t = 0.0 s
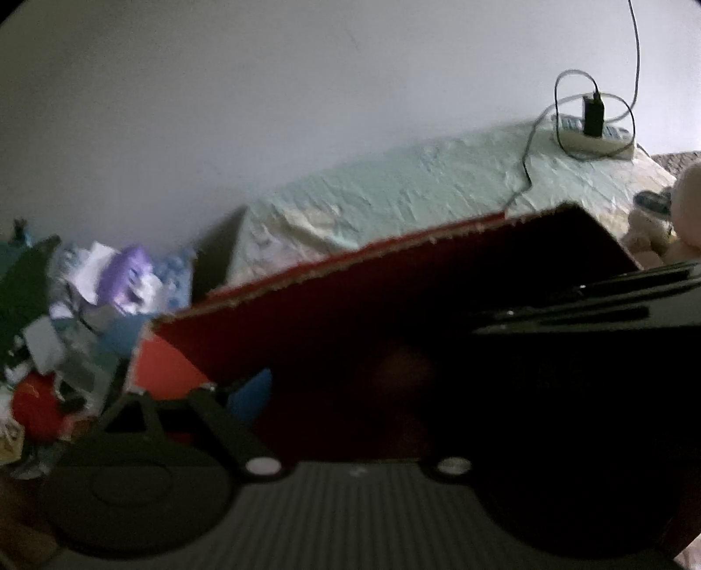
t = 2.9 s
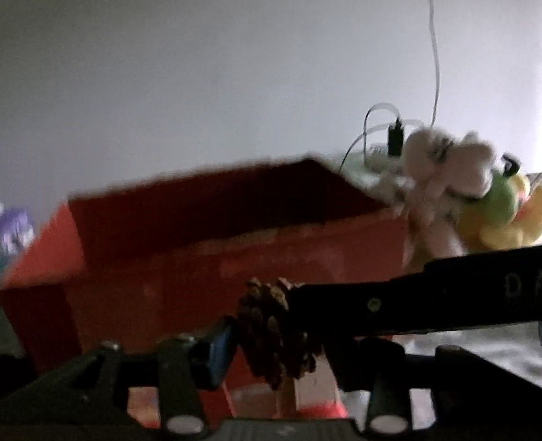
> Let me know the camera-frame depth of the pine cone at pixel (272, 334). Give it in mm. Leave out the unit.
125
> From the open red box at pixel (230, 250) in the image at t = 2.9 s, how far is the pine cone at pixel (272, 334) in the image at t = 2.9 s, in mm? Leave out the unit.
86
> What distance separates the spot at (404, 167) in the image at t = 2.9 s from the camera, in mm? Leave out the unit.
392
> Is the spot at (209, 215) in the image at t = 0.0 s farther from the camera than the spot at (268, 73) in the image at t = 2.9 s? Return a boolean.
False
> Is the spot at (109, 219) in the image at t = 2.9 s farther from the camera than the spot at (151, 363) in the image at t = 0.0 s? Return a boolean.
True
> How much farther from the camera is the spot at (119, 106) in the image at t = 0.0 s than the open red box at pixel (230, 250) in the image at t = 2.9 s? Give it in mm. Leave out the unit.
176
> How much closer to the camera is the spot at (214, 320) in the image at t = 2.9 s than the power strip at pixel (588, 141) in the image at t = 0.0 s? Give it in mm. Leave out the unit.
201
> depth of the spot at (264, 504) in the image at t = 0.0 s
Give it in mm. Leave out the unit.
48
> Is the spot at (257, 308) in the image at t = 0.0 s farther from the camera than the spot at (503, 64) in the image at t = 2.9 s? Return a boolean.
False
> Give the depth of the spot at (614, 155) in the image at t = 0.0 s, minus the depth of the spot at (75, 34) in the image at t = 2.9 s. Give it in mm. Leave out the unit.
-189
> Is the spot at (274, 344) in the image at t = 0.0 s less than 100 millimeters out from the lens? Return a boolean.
False
